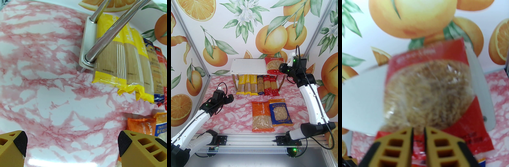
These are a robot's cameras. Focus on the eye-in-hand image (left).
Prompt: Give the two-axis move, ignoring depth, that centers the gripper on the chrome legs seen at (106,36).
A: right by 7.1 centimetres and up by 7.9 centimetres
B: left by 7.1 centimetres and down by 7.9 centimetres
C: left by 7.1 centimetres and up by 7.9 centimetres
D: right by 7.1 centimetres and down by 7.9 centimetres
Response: A

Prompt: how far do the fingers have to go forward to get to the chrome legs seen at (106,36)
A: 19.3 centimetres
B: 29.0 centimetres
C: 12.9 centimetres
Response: C

